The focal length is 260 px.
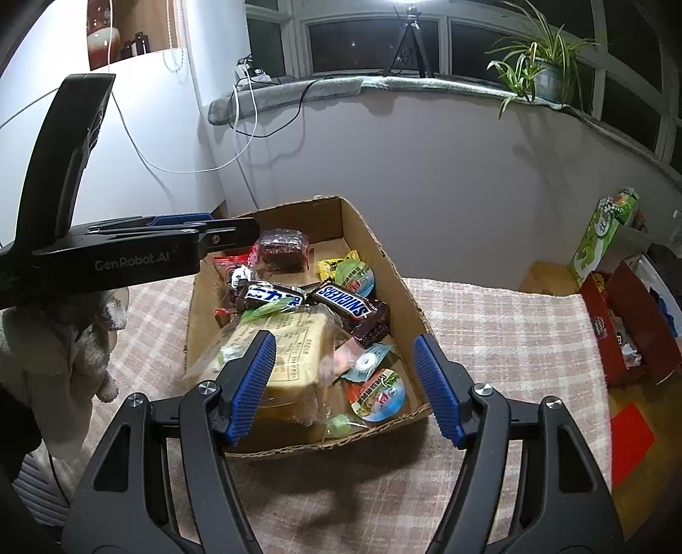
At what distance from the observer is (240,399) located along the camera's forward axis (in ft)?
0.24

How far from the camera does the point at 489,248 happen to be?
633 millimetres

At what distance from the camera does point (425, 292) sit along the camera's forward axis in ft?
0.88

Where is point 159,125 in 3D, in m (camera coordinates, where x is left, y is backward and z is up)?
(0.439, -0.443, 0.344)

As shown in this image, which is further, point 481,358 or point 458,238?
point 458,238

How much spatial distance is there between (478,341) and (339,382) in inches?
5.25

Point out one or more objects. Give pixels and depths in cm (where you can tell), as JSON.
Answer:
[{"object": "large wrapped bread pack", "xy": [281, 345], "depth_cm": 16.4}, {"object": "dark red pack", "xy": [284, 245], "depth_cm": 28.1}, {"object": "checked tablecloth", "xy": [503, 315], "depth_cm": 23.3}, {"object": "mint ring candy", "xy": [367, 362]}, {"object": "plant", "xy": [533, 64]}, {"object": "green carton", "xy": [603, 226]}]

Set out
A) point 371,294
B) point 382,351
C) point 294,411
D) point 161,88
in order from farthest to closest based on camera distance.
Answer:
point 161,88 → point 371,294 → point 382,351 → point 294,411

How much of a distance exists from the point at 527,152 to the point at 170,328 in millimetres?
721

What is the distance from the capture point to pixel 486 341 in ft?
0.71

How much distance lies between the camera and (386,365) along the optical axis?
20.5 centimetres

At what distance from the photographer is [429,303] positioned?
0.842 ft

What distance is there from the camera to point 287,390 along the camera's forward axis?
13.1 centimetres

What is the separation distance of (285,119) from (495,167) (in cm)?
50.1

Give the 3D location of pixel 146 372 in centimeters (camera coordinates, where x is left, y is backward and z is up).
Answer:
(21.3, -21.1, -11.2)

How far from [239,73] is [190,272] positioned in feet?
2.82

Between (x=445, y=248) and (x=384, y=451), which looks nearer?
(x=384, y=451)

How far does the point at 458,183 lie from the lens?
1.786ft
